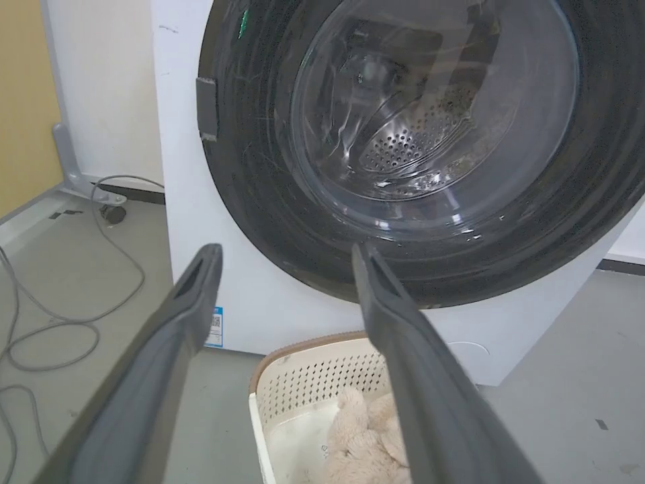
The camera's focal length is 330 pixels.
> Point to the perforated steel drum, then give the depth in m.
(404, 144), 0.428 m
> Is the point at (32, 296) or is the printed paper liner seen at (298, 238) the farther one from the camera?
not in this picture
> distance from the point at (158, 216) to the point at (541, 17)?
around 0.967 m
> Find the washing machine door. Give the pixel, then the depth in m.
(438, 114), 0.405 m
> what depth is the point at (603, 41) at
around 0.310 m
